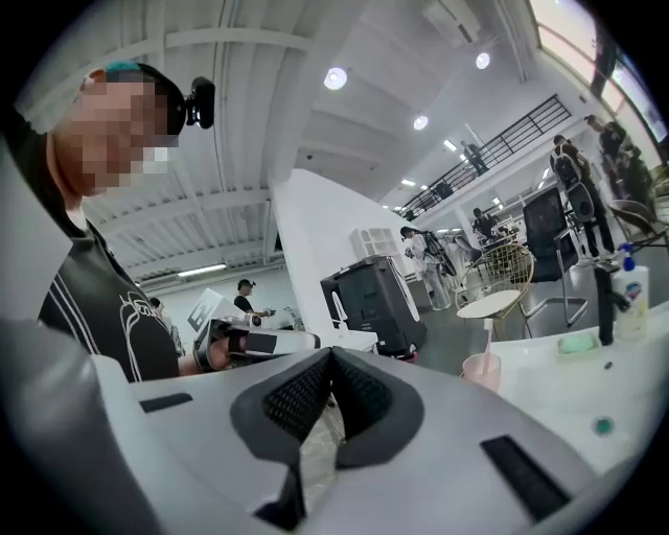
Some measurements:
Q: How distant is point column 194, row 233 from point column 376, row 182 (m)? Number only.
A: 7.34
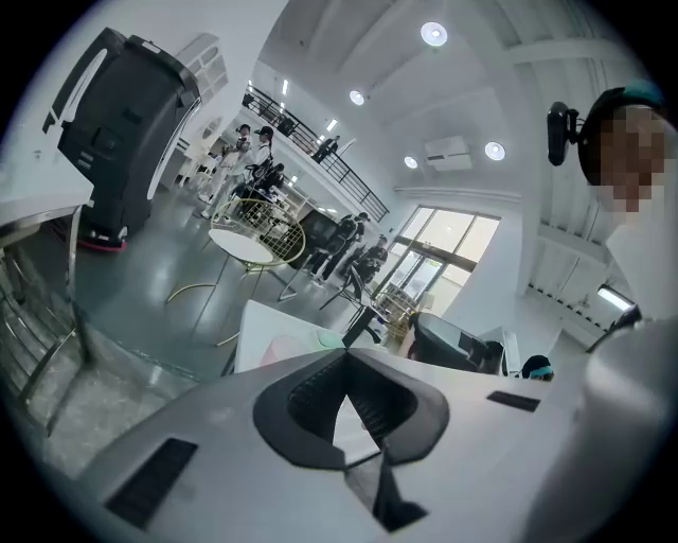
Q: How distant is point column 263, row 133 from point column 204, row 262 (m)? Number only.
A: 1.91
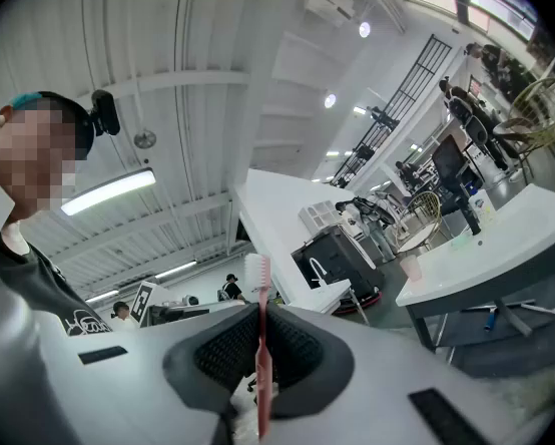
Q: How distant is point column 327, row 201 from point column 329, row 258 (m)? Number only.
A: 2.26
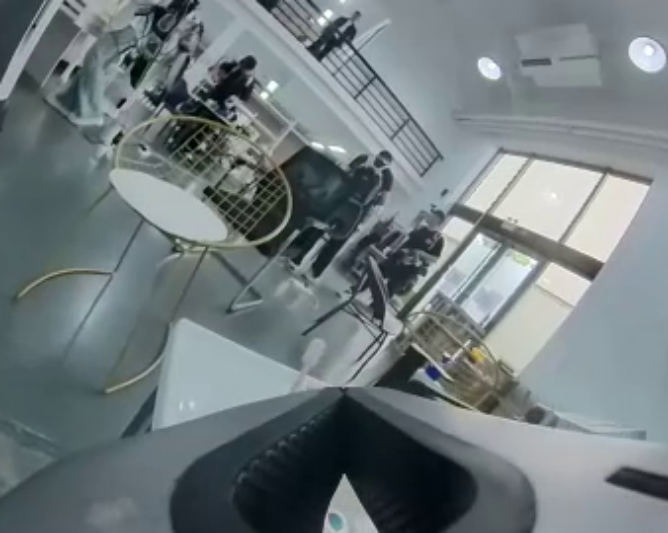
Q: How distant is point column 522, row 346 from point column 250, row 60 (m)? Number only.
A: 5.45
